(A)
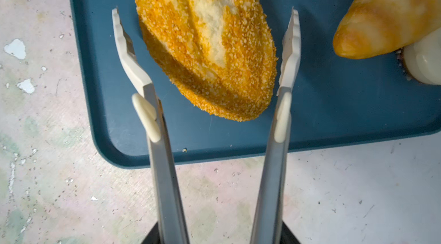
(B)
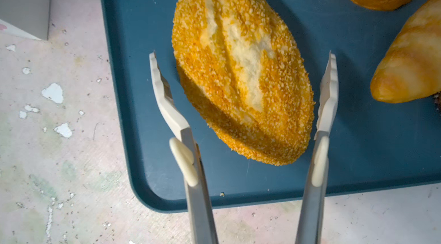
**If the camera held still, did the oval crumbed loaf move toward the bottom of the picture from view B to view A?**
no

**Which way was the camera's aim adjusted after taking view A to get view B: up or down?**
up

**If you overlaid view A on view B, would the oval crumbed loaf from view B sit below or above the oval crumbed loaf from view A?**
below

